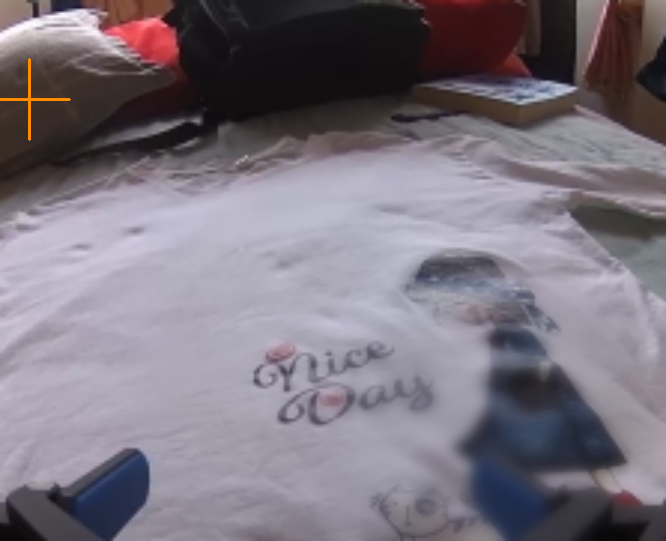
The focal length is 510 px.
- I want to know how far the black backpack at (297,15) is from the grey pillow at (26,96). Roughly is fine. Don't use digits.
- Fifteen inches.
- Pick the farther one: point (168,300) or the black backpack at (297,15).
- The black backpack at (297,15).
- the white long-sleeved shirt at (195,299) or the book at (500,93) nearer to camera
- The white long-sleeved shirt.
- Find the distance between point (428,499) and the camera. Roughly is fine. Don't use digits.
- Six inches.
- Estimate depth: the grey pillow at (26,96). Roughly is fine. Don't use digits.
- Twenty-three inches.
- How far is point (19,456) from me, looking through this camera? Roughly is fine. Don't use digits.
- Seven inches.
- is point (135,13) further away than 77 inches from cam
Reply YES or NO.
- NO.
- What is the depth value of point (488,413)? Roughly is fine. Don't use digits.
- Eight inches.
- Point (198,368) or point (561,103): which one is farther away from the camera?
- Point (561,103).
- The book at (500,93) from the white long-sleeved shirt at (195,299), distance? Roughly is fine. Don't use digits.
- Twenty-four inches.
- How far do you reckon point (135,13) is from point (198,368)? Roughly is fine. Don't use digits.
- Sixty-nine inches.
